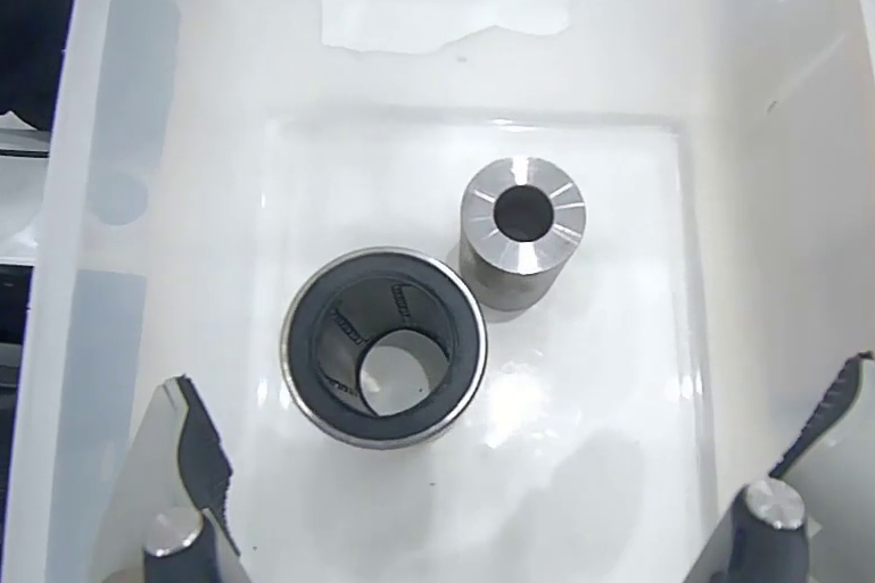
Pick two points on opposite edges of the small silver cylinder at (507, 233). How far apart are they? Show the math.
Real span ≈ 3.6 cm
Opposite edges: (461, 232), (582, 236)
Apparent span = √((582 − 461)² + (236 − 232)²) = 121 px
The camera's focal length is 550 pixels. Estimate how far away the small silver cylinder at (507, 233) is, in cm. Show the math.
Depth = focal length × real span ÷ apparent span = 550 × 3.6 ÷ 121 = 16.4 cm
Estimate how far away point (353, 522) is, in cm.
19.4
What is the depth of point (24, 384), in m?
0.103
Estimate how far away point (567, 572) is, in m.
0.196
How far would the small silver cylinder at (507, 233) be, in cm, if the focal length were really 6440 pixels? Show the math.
Depth = focal length × real span ÷ apparent span = 6440 × 3.6 ÷ 121 = 191.6 cm
